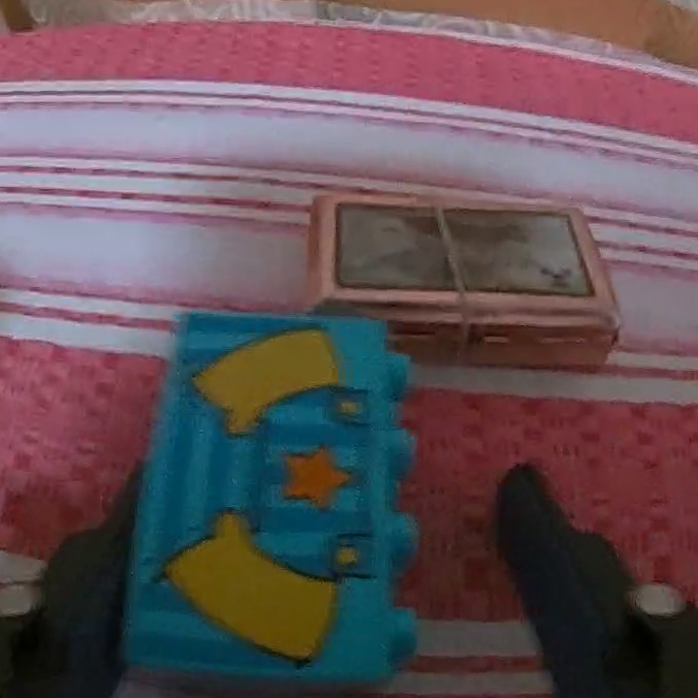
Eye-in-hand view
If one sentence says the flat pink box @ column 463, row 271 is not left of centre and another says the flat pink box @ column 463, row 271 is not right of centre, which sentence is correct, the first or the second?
The first
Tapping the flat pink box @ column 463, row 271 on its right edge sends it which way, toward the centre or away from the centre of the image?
Toward the centre
